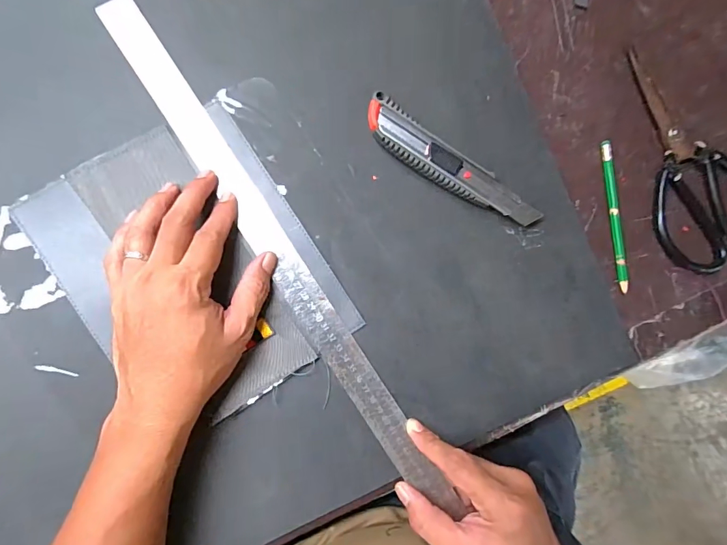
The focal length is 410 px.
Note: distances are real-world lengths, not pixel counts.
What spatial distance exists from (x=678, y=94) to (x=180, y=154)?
0.480 m

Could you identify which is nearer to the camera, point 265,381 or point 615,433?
point 265,381

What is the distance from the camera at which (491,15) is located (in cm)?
37.3

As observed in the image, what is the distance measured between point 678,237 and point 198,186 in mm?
418

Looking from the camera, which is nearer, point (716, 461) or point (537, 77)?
point (537, 77)

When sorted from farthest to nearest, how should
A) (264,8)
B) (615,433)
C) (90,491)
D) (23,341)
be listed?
(615,433)
(264,8)
(23,341)
(90,491)

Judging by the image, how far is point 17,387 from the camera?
31.1 cm

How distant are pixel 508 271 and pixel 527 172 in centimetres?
9.2

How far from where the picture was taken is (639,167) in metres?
0.376

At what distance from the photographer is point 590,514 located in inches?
47.21

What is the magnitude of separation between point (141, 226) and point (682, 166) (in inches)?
18.31

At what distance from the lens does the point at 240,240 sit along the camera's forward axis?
0.330 meters

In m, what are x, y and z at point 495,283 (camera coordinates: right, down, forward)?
(0.116, 0.010, 0.355)

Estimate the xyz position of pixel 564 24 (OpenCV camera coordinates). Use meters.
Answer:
(0.190, -0.235, 0.383)

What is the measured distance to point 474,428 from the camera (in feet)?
1.119

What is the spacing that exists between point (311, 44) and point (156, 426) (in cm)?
31.8

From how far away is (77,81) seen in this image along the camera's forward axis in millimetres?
328

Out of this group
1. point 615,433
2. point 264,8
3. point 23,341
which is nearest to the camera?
point 23,341

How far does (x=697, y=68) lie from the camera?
0.408 meters

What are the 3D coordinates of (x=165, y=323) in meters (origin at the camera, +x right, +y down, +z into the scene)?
(-0.128, 0.033, 0.270)

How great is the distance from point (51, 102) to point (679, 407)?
155.4 cm

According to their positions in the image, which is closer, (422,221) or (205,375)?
(205,375)

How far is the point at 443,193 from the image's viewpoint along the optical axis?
347 millimetres
